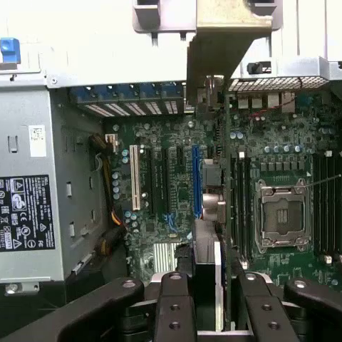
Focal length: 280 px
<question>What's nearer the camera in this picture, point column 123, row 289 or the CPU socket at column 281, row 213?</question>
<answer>Point column 123, row 289 is closest.</answer>
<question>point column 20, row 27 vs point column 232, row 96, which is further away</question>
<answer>Point column 20, row 27 is further.</answer>
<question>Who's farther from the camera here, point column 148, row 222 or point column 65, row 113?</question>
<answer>Point column 148, row 222 is further away.</answer>
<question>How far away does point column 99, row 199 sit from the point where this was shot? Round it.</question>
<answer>It's about 36 cm away.</answer>
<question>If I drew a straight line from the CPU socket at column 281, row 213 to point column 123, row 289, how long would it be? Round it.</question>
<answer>32 cm</answer>
